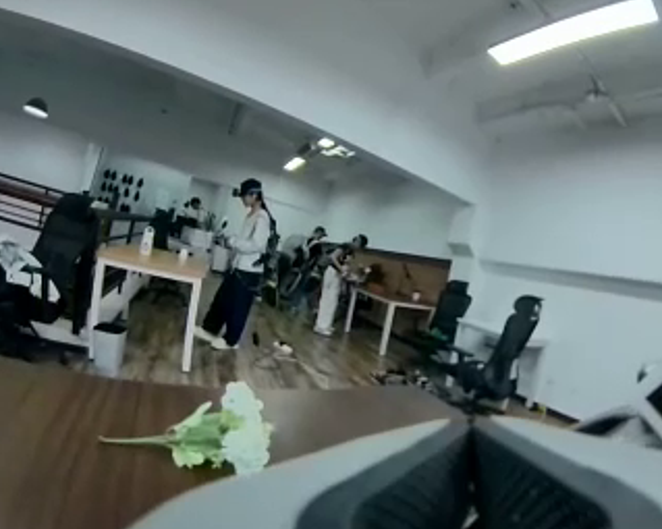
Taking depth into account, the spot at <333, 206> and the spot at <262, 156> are 1.6 meters apart.
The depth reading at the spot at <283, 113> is 2.6 meters.
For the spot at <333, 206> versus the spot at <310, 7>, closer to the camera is the spot at <310, 7>.
